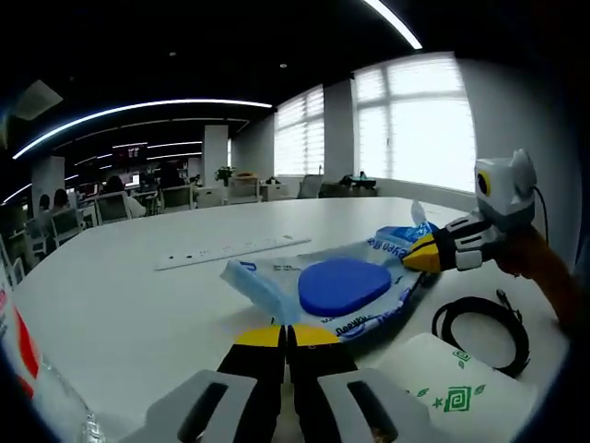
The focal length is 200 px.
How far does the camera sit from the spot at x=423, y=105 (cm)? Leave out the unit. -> 151.6
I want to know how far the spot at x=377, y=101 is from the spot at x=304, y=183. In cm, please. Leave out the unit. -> 163.2
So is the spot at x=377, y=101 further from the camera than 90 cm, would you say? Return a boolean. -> true
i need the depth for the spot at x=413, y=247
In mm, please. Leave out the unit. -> 202
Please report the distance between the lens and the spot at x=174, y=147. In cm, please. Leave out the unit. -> 461.1
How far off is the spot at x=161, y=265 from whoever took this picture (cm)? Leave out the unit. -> 26.4
